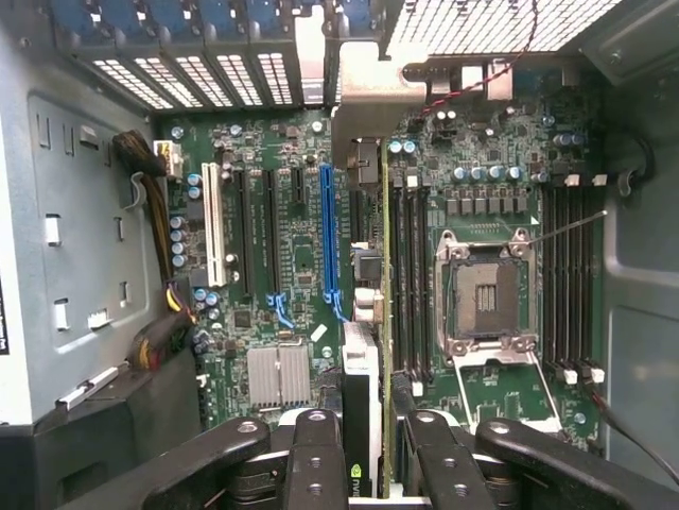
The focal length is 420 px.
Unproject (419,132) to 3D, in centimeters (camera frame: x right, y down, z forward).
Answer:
(5.9, -9.3, 30.3)

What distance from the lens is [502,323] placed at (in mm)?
314

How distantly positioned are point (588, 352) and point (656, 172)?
137 mm

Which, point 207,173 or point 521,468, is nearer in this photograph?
point 521,468

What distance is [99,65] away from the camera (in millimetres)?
205

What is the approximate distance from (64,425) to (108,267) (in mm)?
89

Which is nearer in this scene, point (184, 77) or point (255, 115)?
point (184, 77)

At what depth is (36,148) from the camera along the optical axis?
0.175 meters

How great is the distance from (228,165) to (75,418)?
17.8 centimetres

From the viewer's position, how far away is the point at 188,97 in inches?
10.38

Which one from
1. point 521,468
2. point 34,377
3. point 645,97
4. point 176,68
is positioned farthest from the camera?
point 645,97

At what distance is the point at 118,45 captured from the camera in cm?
18.9

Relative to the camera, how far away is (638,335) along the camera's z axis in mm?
286

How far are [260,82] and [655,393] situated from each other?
12.61 inches

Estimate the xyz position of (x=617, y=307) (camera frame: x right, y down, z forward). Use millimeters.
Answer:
(206, 35, 304)

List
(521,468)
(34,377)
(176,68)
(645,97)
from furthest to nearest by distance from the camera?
(645,97) → (176,68) → (34,377) → (521,468)

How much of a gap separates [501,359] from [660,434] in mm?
105

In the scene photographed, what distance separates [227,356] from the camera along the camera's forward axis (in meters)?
0.309

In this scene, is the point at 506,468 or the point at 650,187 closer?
the point at 506,468

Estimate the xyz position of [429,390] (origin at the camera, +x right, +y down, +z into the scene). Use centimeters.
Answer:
(6.9, 9.9, 31.6)

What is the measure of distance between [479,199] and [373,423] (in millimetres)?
220

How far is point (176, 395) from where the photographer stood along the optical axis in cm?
25.1

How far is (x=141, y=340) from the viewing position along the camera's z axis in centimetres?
23.9
